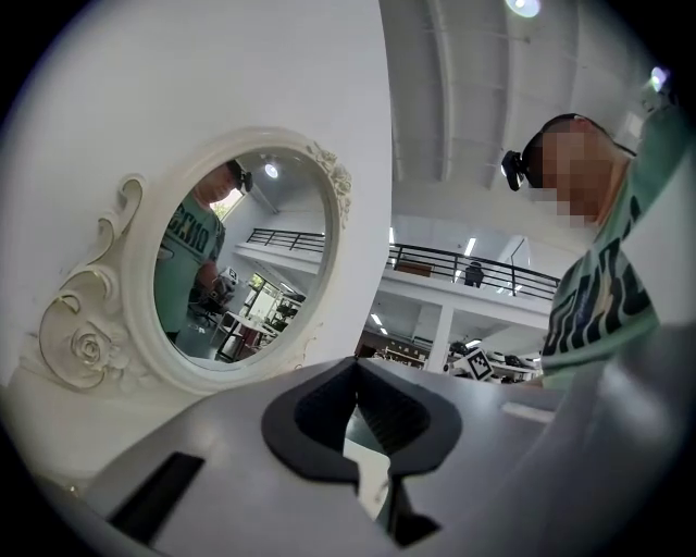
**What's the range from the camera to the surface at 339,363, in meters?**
0.096 m

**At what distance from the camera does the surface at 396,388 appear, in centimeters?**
6.9 cm

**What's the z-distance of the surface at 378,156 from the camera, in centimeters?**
80.2 cm

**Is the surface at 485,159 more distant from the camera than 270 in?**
No

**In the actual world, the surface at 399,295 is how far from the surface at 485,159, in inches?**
174.7 in

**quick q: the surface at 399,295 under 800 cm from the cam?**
Yes

